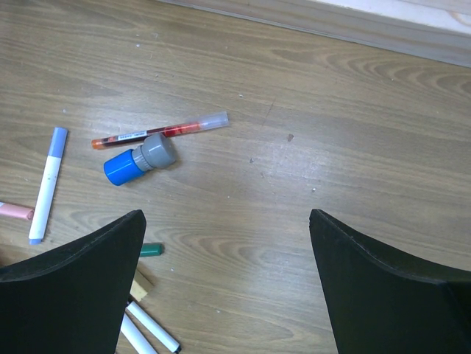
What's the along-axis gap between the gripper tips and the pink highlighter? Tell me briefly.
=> Around 8.5 centimetres to go.
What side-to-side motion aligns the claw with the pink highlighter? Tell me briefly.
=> Looks like 22.7 centimetres left.
